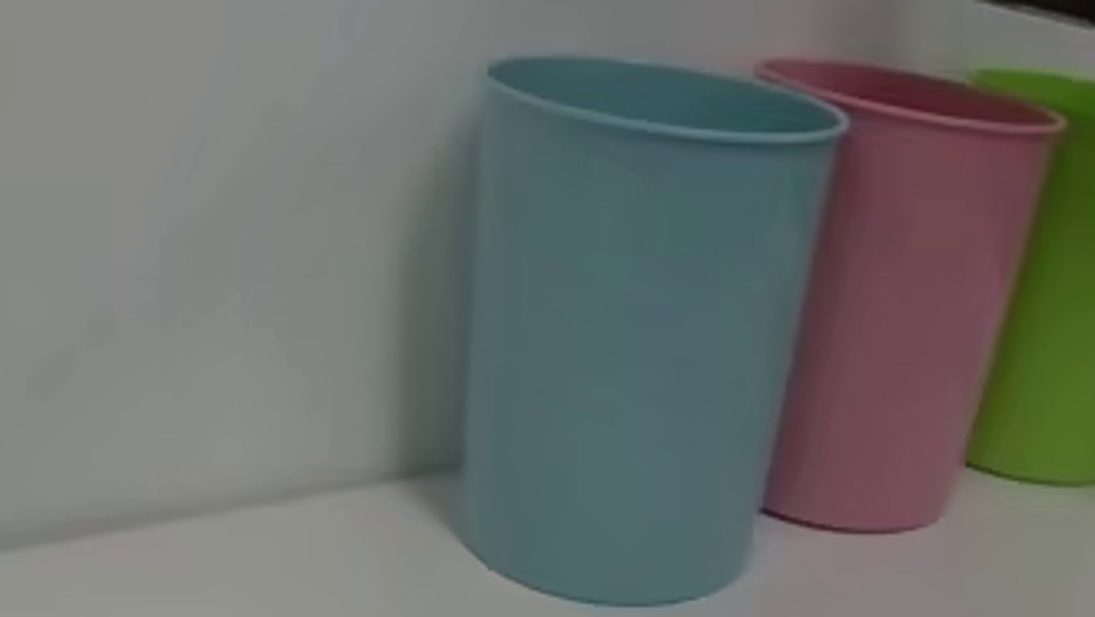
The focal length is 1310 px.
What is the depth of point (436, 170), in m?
0.583
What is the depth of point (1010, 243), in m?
0.599
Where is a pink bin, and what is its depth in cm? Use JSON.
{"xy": [924, 223], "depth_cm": 57.5}
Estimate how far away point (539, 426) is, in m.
0.535
